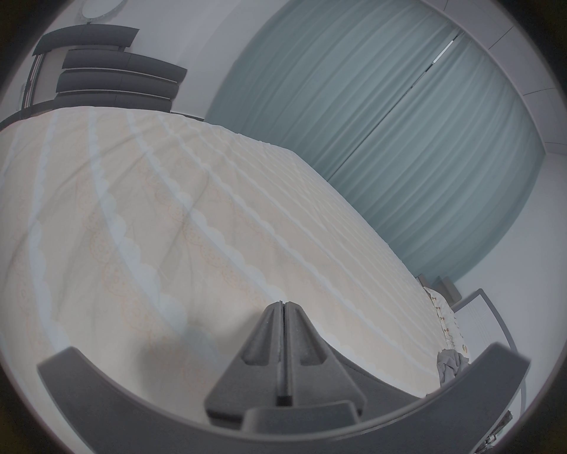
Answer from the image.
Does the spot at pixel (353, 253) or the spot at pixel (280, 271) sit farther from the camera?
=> the spot at pixel (353, 253)
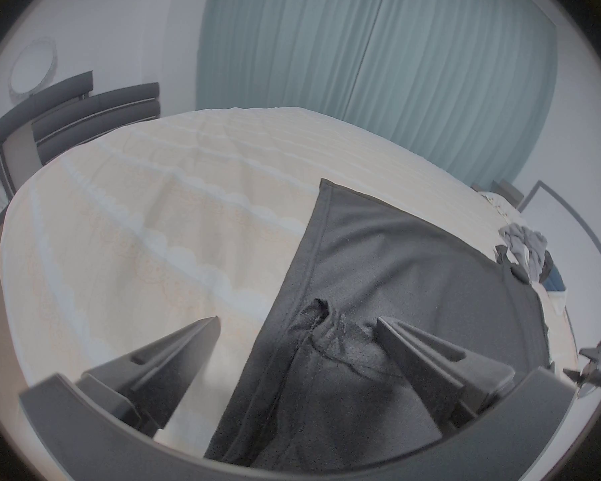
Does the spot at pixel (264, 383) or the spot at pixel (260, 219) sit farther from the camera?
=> the spot at pixel (260, 219)
